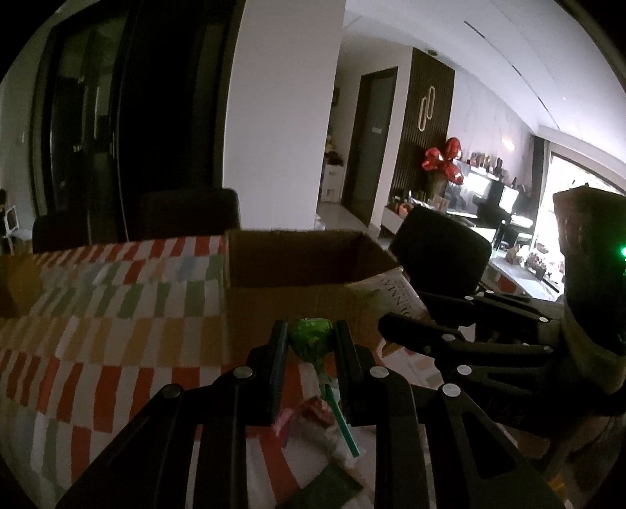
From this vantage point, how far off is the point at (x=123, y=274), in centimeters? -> 44.8
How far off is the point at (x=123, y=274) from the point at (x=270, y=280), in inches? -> 14.9
